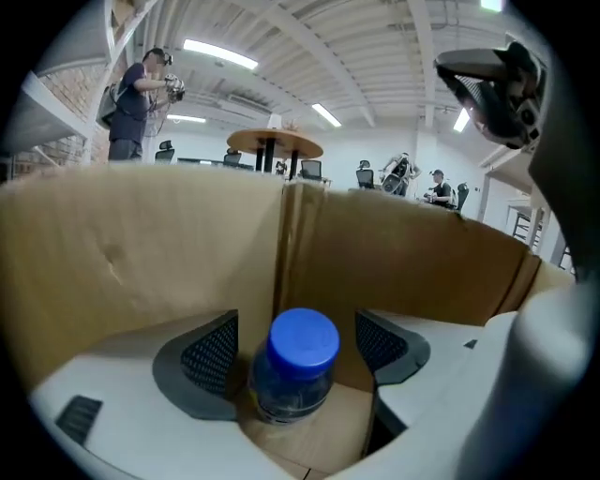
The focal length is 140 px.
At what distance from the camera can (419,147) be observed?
8.756ft

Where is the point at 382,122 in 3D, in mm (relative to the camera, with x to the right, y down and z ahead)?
(2425, -3346, 3073)

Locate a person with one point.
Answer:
(130, 98)

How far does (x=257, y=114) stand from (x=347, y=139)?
291.1cm

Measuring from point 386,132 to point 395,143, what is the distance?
1.396ft

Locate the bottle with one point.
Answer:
[296,370]

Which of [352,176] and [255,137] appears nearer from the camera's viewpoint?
[255,137]

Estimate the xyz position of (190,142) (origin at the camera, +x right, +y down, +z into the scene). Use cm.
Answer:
(-375.3, -328.7, 365.0)

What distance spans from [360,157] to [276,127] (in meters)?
3.466

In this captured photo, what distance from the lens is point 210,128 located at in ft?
12.483

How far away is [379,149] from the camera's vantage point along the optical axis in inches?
132.42

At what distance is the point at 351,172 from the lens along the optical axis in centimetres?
402.2

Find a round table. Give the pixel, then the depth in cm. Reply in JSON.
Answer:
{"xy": [275, 144], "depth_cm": 117.0}

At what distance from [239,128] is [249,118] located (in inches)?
37.45

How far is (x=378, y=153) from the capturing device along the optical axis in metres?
3.402

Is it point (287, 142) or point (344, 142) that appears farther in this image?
point (344, 142)

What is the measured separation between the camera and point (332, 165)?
4312 mm

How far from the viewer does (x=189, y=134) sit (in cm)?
347.3

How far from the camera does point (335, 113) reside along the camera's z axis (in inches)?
134.29

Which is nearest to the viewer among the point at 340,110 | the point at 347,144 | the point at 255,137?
the point at 255,137
